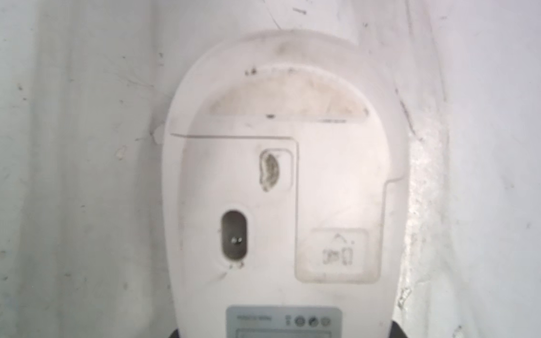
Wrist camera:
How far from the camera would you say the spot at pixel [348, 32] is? 11.4 centimetres
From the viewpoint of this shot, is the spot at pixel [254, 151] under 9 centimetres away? yes
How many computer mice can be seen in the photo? Just one
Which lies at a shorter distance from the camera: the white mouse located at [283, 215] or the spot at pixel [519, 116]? the white mouse located at [283, 215]
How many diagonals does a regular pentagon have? A regular pentagon has five diagonals.
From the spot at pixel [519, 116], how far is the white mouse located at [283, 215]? 10.5 centimetres
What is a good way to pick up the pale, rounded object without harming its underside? Grip its sides, avoiding the sensor
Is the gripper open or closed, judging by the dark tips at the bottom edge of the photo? The gripper is open, with its dark tips spread apart.
